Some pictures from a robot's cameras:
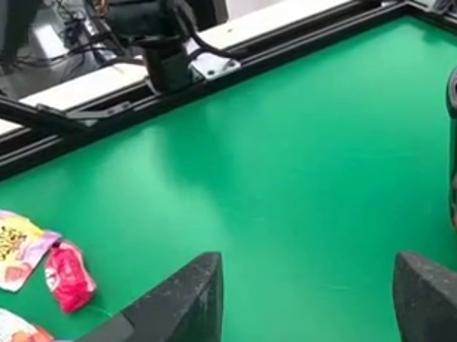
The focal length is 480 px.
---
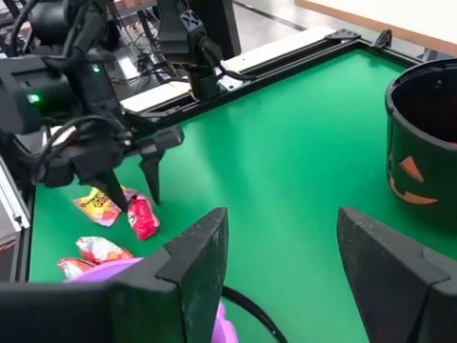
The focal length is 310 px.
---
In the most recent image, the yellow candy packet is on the left.
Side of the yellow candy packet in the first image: left.
